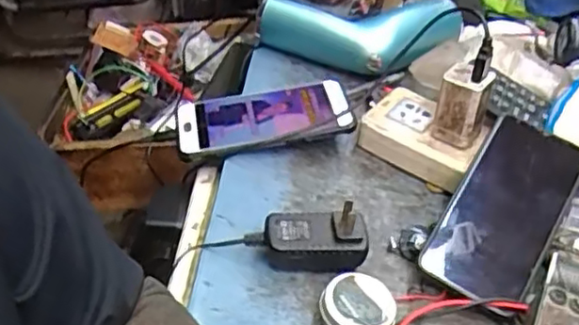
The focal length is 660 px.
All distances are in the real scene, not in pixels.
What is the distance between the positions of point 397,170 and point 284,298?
18.0cm

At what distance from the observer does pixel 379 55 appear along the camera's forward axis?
2.190 feet

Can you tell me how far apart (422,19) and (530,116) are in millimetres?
148

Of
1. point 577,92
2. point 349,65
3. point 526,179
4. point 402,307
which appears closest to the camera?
point 402,307

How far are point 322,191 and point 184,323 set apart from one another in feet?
0.76

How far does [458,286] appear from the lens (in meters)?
0.47

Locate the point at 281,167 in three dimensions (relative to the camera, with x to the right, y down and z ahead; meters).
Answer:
(-0.008, 0.004, 0.575)

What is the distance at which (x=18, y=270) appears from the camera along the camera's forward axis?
25.8 cm

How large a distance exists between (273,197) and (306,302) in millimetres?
110

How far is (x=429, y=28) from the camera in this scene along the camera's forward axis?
64.1 cm

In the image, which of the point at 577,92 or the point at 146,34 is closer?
the point at 577,92

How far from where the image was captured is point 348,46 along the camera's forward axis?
2.197 ft

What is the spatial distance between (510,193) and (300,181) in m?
0.17

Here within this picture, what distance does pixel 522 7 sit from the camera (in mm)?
761

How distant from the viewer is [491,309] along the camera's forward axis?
46.8 centimetres

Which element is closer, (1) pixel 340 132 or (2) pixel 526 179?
(2) pixel 526 179

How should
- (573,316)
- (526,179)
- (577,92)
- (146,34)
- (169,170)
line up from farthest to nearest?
(146,34)
(169,170)
(577,92)
(526,179)
(573,316)

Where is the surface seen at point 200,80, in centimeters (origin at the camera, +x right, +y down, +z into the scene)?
(-11.9, -10.8, 88.1)

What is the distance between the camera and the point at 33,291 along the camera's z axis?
0.27 meters

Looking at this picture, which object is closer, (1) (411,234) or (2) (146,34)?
(1) (411,234)

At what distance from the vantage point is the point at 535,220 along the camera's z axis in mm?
506

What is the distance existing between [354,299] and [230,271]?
9.3 cm

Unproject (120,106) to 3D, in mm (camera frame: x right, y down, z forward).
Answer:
(-225, -73, 875)
